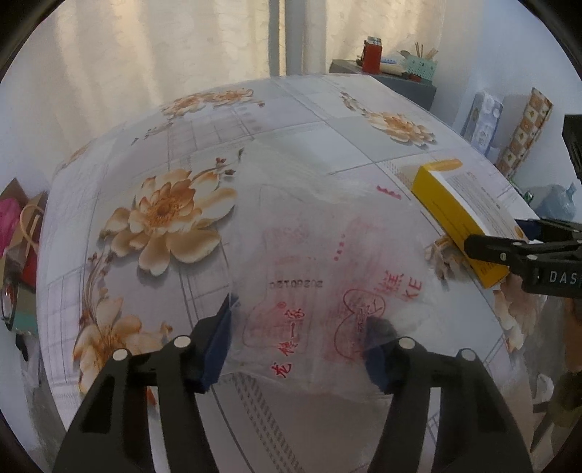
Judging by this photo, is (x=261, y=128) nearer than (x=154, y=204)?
No

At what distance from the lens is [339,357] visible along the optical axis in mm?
103

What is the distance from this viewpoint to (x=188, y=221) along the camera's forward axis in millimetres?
158

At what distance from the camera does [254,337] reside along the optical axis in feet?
0.36

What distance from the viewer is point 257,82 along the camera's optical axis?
0.34 metres

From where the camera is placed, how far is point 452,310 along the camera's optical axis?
119mm

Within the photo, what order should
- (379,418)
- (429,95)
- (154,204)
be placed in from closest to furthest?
(379,418)
(154,204)
(429,95)

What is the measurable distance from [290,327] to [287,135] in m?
0.20

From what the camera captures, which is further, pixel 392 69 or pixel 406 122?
pixel 392 69

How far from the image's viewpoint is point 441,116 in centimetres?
93.7

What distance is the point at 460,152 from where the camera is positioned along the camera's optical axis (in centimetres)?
23.4

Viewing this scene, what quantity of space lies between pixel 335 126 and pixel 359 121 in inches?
1.66

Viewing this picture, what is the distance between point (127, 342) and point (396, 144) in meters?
0.32

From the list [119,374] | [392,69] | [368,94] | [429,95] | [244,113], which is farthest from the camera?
[429,95]

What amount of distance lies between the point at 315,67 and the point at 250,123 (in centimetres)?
81.5

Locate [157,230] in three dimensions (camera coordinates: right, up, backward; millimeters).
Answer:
(-104, 12, -154)

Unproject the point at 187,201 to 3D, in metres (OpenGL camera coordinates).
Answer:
(-0.086, 0.037, -0.170)

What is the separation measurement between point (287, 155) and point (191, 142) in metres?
0.12

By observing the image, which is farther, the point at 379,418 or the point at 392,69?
the point at 392,69

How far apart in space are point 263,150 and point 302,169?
5.1 centimetres

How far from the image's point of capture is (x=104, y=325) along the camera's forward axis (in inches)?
4.30

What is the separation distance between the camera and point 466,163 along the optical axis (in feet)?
0.72

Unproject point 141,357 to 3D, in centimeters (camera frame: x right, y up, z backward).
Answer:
(-6.1, -4.6, -6.8)
